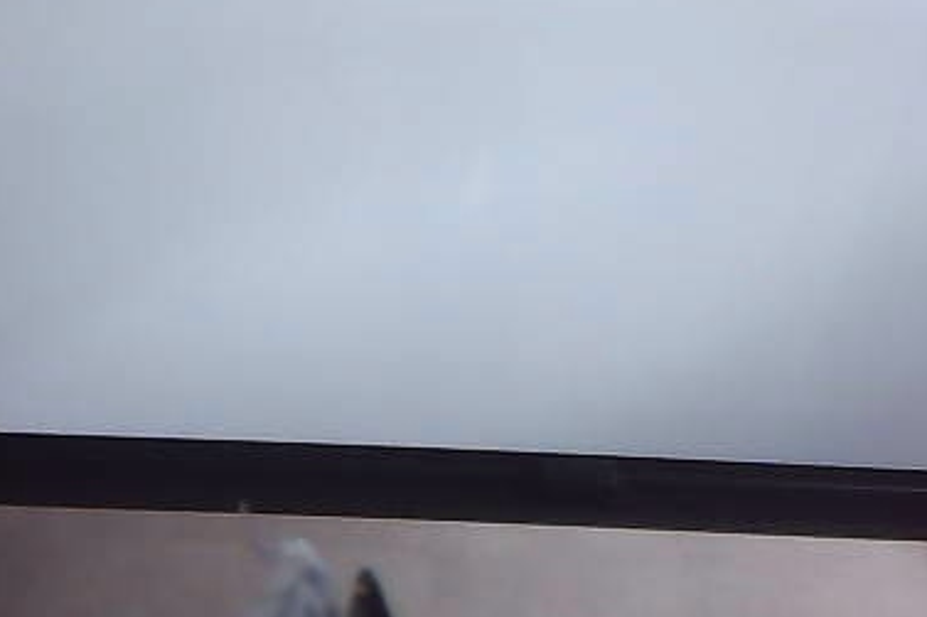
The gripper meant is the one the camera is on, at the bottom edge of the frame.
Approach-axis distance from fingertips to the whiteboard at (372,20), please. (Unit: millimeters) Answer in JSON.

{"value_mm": 300}

